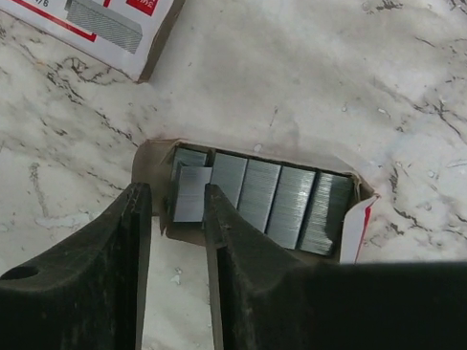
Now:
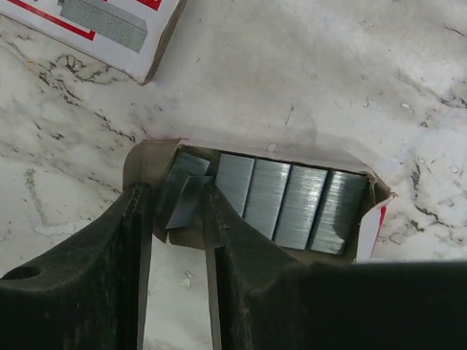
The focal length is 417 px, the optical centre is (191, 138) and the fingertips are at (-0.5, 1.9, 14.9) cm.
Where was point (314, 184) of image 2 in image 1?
[303, 184]
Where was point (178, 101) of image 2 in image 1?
[171, 102]
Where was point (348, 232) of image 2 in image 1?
[336, 234]
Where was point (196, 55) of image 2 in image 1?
[188, 60]
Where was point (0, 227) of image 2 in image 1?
[5, 218]
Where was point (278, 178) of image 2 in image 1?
[270, 178]
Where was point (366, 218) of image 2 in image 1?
[347, 220]
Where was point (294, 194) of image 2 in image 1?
[284, 194]
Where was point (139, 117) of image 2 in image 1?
[135, 116]
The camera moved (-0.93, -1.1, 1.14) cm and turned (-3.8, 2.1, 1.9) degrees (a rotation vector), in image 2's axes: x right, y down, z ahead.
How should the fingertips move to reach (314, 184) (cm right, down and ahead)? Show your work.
Same point in image 1: (303, 184)
Lens distortion: small
Corrected for the turn = (303, 184) rotated by (3.8, -2.1, -1.9) degrees = (287, 152)
Disparity in y = 152 − 184 = -32 px
Pixels from centre = 152 − 138 = 14 px
Depth = (focal length × move down − pixels from centre × move ahead) ÷ disparity = (417 × (-1.1) − 14 × 1.14) ÷ (-32) = (-458.7 − 15.96) ÷ (-32) = -474.66 ÷ (-32) = 14.8 cm
Right of the camera = (x − centre x) × depth ÷ focal length = (314 − 191) × 14.8 ÷ 417 = 4.4 cm
Down from the camera = (y − centre y) × depth ÷ focal length = (184 − 138) × 14.8 ÷ 417 = 1.6 cm
Offset = (right, down, depth) − fingertips = (4.4, 1.6, 14.8) − (-0.5, 1.9, 14.9) = (4.9, -0.3, -0.1) cm
Between the fingers? maybe
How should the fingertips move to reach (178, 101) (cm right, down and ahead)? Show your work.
Same point in image 1: (171, 102)
Lens distortion: small
Corrected for the turn = (171, 102) rotated by (3.8, -2.1, -1.9) degrees = (154, 75)
Disparity in y = 75 − 101 = -26 px
Pixels from centre = 75 − 138 = -63 px
Depth = (focal length × move down − pixels from centre × move ahead) ÷ disparity = (417 × (-1.1) − (-63) × 1.14) ÷ (-26) = (-458.7 − (-71.82)) ÷ (-26) = -386.88 ÷ (-26) = 14.9 cm
Right of the camera = (x − centre x) × depth ÷ focal length = (178 − 191) × 14.9 ÷ 417 = -0.5 cm
Down from the camera = (y − centre y) × depth ÷ focal length = (101 − 138) × 14.9 ÷ 417 = -1.3 cm
Offset = (right, down, depth) − fingertips = (-0.5, -1.3, 14.9) − (-0.5, 1.9, 14.9) = (0.0, -3.2, 0.0) cm
Between the fingers? no
